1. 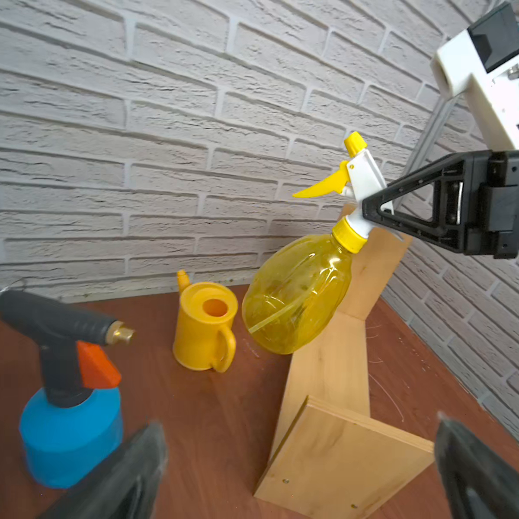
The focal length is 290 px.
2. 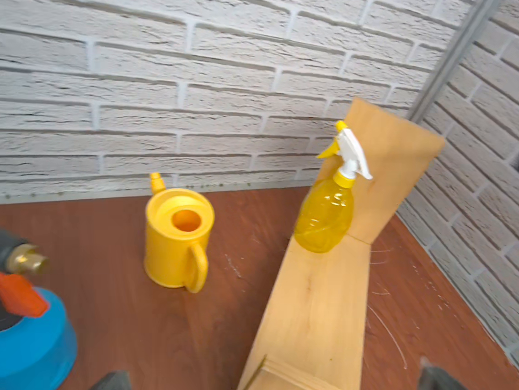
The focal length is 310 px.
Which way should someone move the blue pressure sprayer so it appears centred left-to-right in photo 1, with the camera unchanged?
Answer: Right
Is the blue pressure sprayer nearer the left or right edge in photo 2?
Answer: Left
